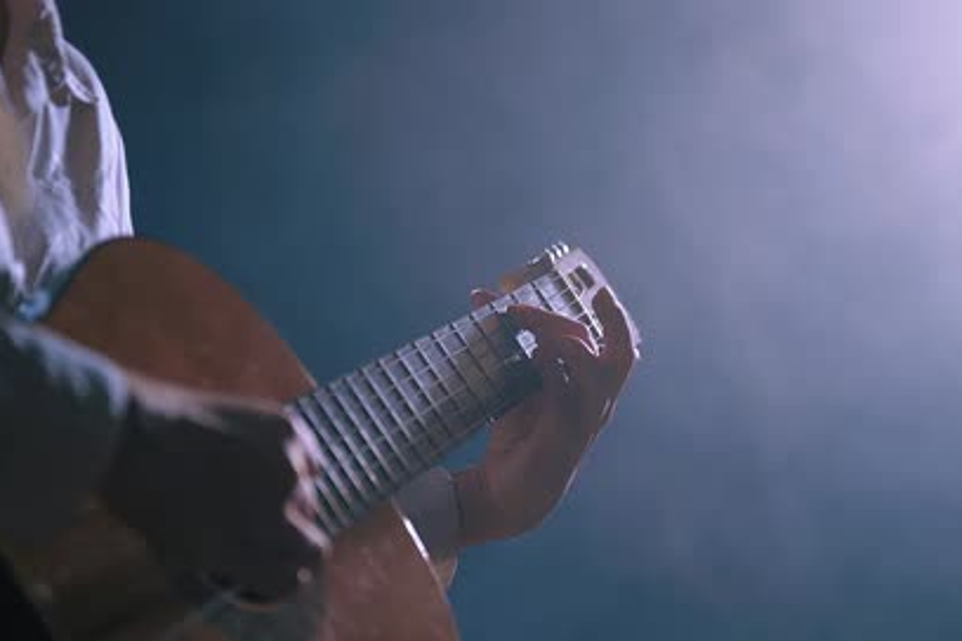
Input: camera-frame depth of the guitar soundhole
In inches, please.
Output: 32.9
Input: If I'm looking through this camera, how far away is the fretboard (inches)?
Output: 42.1
